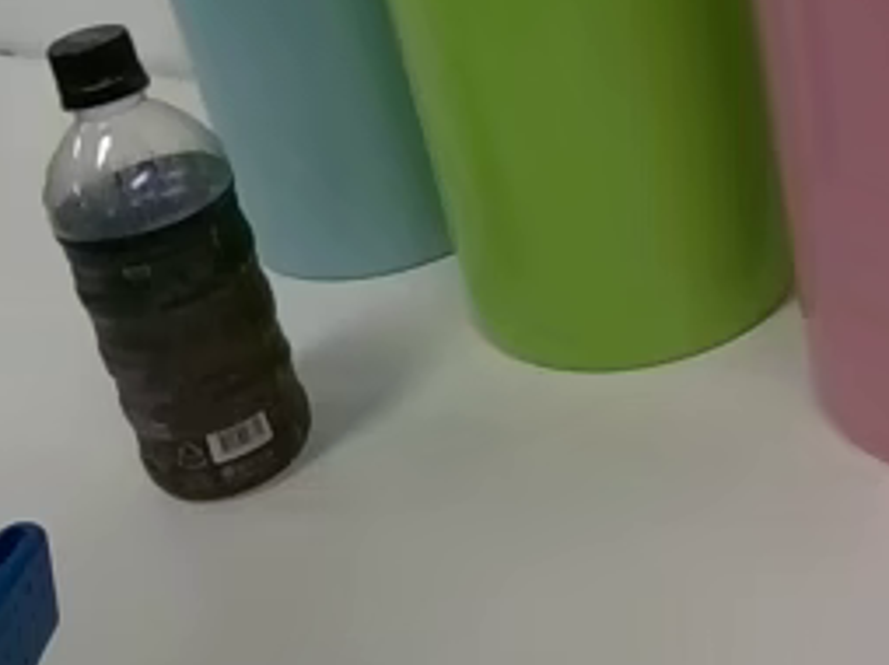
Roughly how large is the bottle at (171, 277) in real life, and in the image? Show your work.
True size ≈ 18.5 cm
Edges: (78, 34), (252, 488)
Size in the image = √((252 − 78)² + (488 − 34)²) = 486 px
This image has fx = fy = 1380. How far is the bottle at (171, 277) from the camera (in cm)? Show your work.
Distance from the camera = focal length × true size / size in the image = 1380 × 18.5 / 486 = 52.5 cm
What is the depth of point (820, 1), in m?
0.413
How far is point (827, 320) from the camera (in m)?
0.483
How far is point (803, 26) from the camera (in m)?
0.424
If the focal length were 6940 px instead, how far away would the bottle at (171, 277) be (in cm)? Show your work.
Distance from the camera = focal length × true size / size in the image = 6940 × 18.5 / 486 = 264.2 cm
